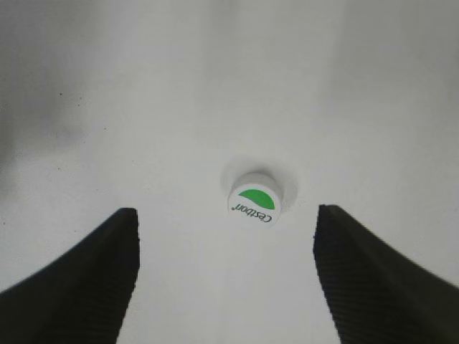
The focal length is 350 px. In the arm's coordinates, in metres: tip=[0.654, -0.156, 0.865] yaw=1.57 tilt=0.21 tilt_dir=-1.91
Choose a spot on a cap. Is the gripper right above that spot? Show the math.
Cap: pixel (253, 201)
Going straight down, the gripper lands at: (251, 160)
Offset right in the picture ≈ 0.002 m
Offset up in the picture ≈ -0.021 m
Picture right, in the arm's axes = (cos(yaw), sin(yaw)) = (cos(1.57), sin(1.57)) = (0.001, 1.000)
Picture up, in the arm's axes = (-sin(yaw), cos(yaw)) = (-1.000, 0.001)
Move = offset right × picture right + offset up × picture up = 0.002 × (0.001, 1.000) + (-0.021) × (-1.000, 0.001) = (0.021, 0.002) m
Target = tip + move = (0.654, -0.156) + (0.021, 0.002) = (0.675, -0.154) m
Distance to move = √(0.021² + 0.002²) = 0.021 m
Lined up (within 0.02 m)? 0.021 ≥ 0.02, so no
